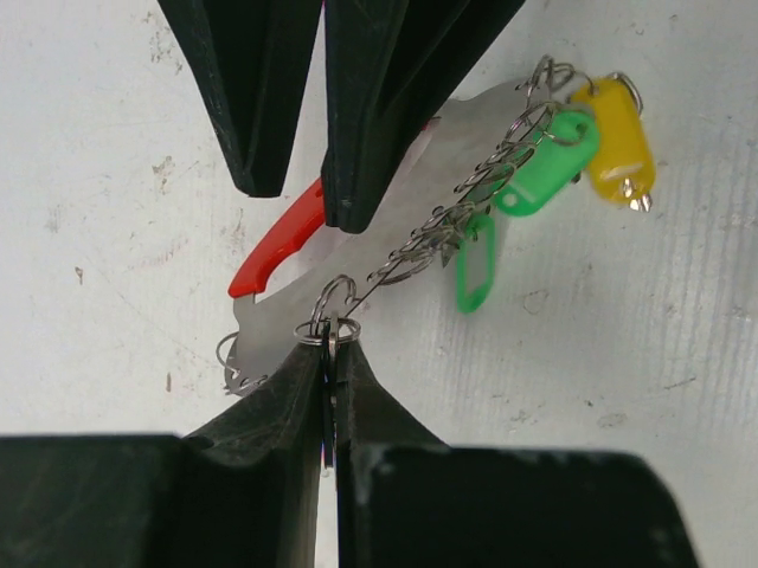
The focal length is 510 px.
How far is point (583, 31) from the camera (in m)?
0.195
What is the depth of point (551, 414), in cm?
22.3
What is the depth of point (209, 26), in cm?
11.2
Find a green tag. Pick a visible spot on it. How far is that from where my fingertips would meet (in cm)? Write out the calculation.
Where the fingertips would meet: at (332, 348), depth ≈ 14.9 cm
Green tag: at (564, 154), depth ≈ 19.4 cm
Forward = object depth - fingertip depth = 19.4 - 14.9 = 4.5 cm
Right of the fingertips ≈ 8.7 cm
Down from the fingertips ≈ -6.9 cm
Total distance = √(forward² + right² + down²) = √(4.5² + 8.7² + (-6.9)²) = 12.0 cm
